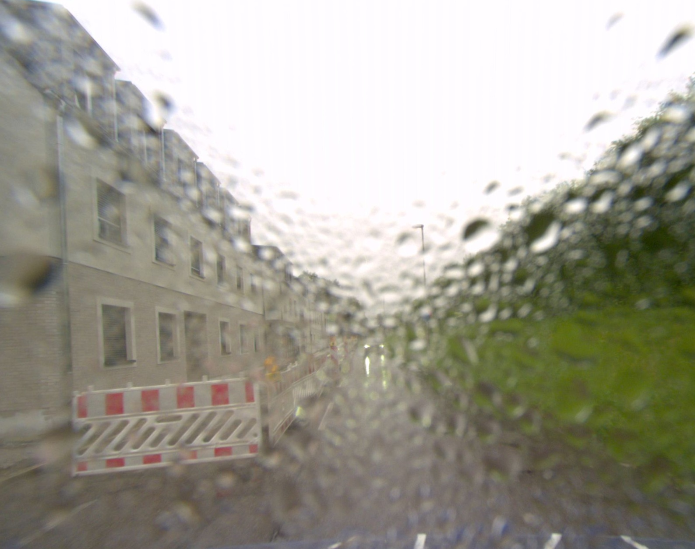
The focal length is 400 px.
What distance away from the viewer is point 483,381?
34.2ft

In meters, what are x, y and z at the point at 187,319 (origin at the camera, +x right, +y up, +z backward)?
(-5.65, -1.77, -16.02)

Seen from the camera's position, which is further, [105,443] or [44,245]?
[44,245]

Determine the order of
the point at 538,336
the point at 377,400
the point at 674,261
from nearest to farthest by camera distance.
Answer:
the point at 674,261
the point at 377,400
the point at 538,336

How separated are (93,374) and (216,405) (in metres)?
6.06

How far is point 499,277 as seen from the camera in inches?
694

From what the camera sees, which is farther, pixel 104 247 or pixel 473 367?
pixel 473 367

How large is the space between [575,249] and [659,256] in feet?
10.7

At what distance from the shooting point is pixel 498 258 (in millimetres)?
17265

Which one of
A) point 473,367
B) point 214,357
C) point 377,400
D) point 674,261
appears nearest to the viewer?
point 674,261

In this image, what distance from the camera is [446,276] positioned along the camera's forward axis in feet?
88.3

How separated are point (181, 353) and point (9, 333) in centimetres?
544

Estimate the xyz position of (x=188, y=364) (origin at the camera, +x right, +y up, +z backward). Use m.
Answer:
(-5.11, -3.07, -14.30)

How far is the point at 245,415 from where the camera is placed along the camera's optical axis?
15.7 ft

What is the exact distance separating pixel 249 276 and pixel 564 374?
58.8 ft

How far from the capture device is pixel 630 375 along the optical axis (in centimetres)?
584

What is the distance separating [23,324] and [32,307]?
0.35 meters

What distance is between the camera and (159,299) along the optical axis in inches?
502

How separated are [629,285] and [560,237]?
2.88 m

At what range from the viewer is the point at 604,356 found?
23.1ft

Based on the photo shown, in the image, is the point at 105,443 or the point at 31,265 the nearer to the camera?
the point at 105,443

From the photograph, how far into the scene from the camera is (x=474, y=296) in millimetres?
22492

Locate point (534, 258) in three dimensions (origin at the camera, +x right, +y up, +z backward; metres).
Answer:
(7.03, 0.63, -14.08)
